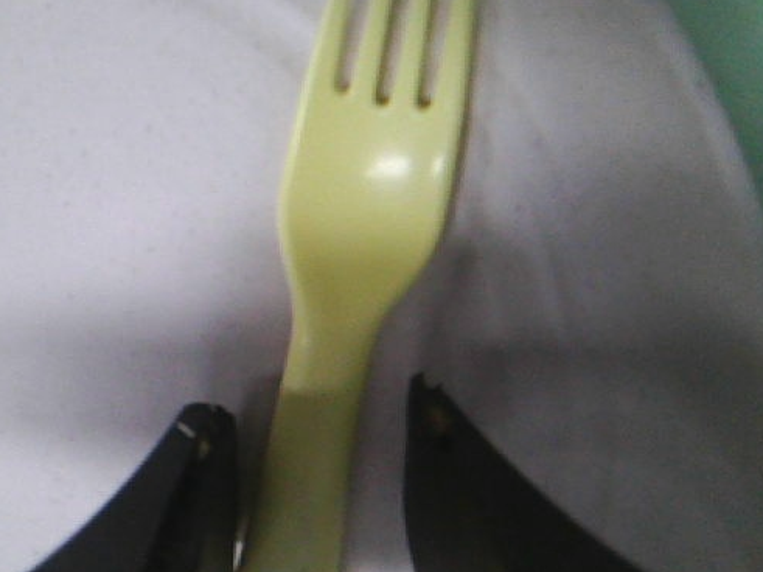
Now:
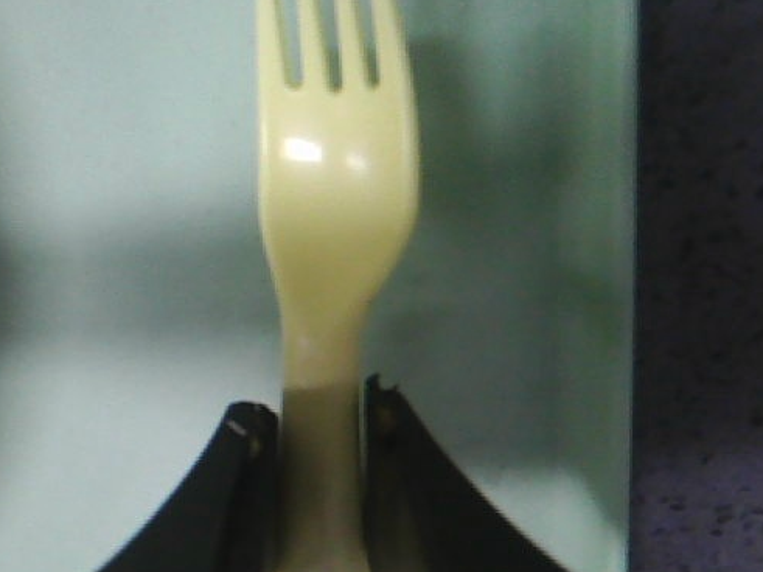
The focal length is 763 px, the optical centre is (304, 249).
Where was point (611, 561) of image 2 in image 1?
out of view
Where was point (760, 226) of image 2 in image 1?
out of view
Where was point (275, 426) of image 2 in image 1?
on the gripper
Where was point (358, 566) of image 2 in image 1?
moved
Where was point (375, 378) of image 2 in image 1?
moved
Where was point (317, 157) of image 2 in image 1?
moved
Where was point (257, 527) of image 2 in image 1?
on the gripper
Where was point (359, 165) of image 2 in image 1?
moved
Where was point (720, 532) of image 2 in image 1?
out of view
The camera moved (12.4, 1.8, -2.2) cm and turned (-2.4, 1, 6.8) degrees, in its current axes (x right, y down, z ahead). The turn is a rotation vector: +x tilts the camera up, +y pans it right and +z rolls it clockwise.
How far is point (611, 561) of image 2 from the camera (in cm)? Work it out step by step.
In image 1: out of view, so can't triangulate
Depth ≈ 14.0 cm
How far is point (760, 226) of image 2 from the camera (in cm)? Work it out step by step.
In image 1: out of view, so can't triangulate
Depth ≈ 13.3 cm
